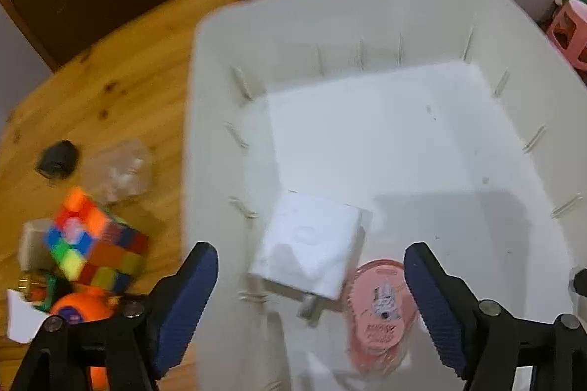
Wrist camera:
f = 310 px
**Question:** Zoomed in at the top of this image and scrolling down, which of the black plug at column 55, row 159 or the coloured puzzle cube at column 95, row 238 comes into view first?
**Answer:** the black plug

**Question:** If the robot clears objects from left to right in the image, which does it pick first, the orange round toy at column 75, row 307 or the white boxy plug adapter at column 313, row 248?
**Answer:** the orange round toy

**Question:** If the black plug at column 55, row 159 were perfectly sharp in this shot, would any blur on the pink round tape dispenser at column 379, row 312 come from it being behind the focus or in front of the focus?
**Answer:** in front of the focus

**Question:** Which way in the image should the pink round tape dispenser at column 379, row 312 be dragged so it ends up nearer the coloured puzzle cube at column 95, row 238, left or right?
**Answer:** left

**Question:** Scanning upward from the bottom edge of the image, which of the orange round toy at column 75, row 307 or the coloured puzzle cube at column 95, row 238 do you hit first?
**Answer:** the orange round toy

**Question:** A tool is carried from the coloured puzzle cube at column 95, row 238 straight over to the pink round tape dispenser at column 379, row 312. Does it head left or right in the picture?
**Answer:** right

